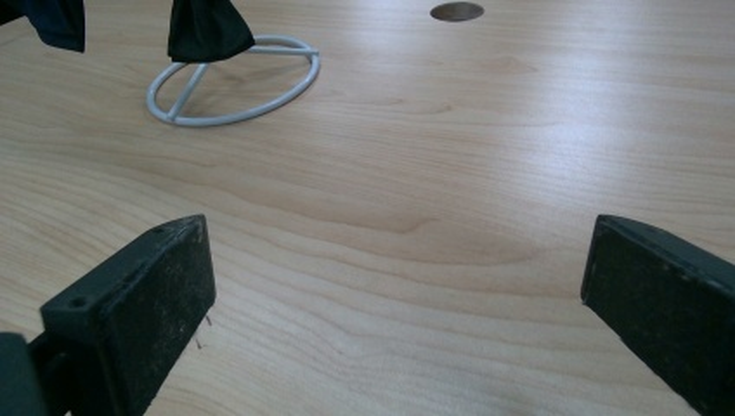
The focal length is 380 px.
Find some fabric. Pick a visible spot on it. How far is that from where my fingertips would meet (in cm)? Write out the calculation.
Where the fingertips would meet: at (396, 229), depth ≈ 11.2 cm
Fabric: at (210, 35), depth ≈ 21.7 cm
Forward = object depth - fingertip depth = 21.7 - 11.2 = 10.5 cm
Right of the fingertips ≈ -9.9 cm
Down from the fingertips ≈ -10.6 cm
Straight-line distance = √(forward² + right² + down²) = √(10.5² + (-9.9)² + (-10.6)²) = 17.9 cm
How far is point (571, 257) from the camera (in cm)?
15.9
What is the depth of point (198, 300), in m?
0.084
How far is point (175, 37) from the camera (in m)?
0.216
